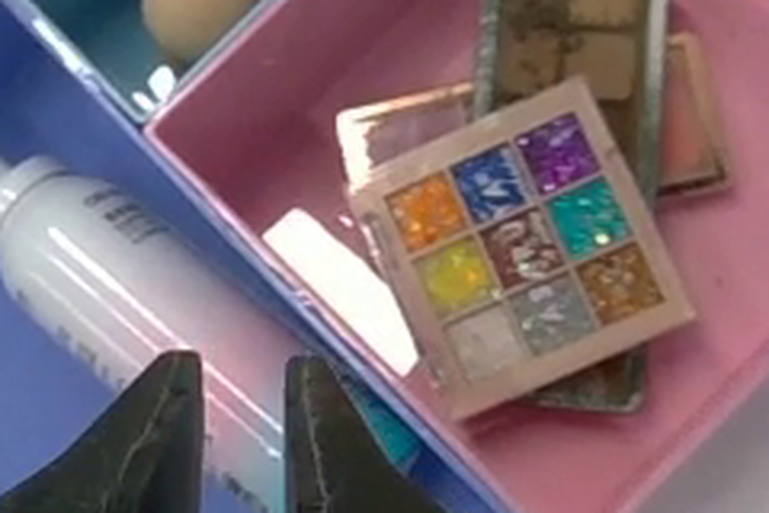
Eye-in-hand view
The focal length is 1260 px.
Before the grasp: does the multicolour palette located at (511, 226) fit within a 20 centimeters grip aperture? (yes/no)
Yes.
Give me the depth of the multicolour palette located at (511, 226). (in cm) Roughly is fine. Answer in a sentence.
I'd say 33 centimeters.
